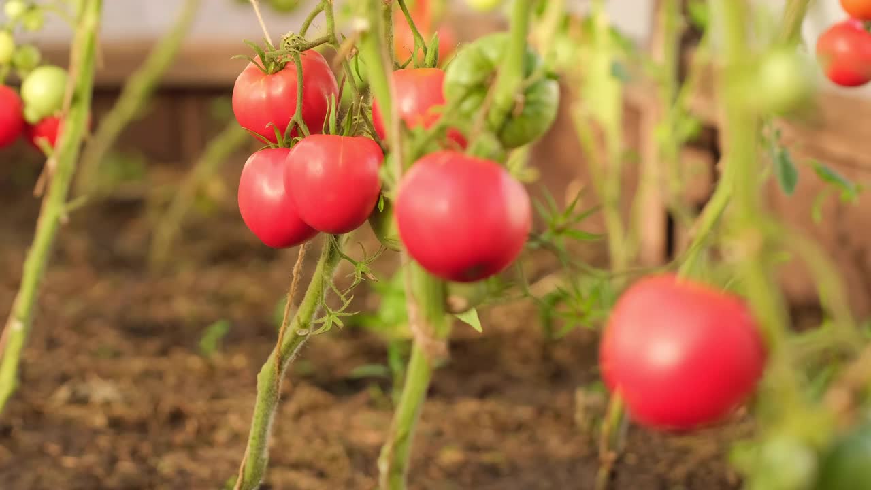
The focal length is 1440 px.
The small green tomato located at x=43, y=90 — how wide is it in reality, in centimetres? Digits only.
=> 4.9
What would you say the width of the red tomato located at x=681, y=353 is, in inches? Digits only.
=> 3.0
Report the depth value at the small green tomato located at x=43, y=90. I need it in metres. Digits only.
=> 1.199
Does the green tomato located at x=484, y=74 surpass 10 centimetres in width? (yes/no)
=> No.
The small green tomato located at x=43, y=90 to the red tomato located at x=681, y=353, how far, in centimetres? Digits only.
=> 71.5
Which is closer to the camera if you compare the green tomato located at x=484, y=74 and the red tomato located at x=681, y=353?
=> red tomato
